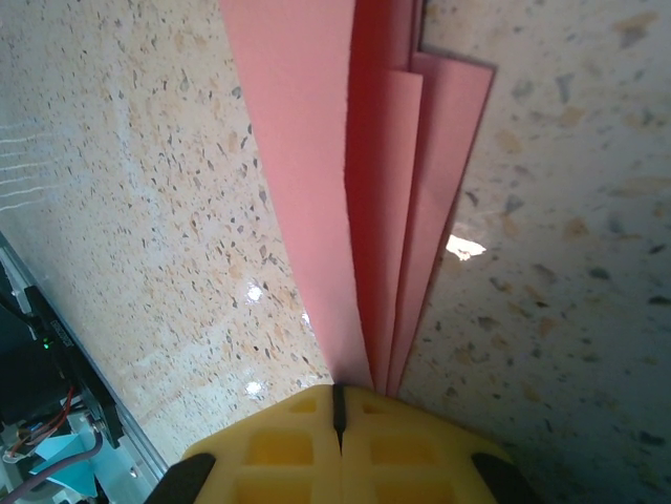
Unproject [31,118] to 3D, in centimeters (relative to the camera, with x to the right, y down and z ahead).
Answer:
(-15.4, -7.0, 20.6)

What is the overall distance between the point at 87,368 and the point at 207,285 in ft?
1.009

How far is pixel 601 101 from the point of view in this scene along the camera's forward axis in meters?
0.042

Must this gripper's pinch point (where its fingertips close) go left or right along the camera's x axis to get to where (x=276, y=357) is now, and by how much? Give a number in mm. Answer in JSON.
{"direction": "left", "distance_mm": 18}

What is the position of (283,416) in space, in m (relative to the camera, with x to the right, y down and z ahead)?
(-0.010, 0.029, 0.075)

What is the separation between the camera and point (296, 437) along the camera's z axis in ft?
0.229

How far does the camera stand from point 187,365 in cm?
16.8

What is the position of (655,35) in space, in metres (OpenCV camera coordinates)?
(0.030, -0.020, 0.038)

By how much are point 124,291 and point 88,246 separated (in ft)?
0.133

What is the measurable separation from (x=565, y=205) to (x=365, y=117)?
0.030m

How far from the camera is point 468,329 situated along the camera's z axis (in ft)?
0.210

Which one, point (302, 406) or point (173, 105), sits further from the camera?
point (173, 105)

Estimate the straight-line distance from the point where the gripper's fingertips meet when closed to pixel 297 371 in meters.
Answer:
0.018

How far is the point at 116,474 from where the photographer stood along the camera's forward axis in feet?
1.528

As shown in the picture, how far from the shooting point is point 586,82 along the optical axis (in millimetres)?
43

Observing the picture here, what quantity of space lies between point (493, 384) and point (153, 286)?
13.9 centimetres

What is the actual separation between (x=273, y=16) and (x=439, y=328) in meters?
0.058

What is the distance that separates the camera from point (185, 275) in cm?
13.6

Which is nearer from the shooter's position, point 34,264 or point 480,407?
point 480,407

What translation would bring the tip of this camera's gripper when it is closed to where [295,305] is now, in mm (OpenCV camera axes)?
(-11, -23, 3)

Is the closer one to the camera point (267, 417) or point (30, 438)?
point (267, 417)

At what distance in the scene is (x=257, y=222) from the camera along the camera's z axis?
0.095 metres

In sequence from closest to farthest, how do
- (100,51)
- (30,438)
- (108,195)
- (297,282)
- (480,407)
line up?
(480,407) < (297,282) < (100,51) < (108,195) < (30,438)

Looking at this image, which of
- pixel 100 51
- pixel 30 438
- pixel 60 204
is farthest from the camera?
pixel 30 438

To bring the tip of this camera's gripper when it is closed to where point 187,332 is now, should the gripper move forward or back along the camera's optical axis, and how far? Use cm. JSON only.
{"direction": "forward", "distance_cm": 6.1}

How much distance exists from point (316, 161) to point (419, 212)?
22 millimetres

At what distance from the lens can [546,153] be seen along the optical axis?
0.156ft
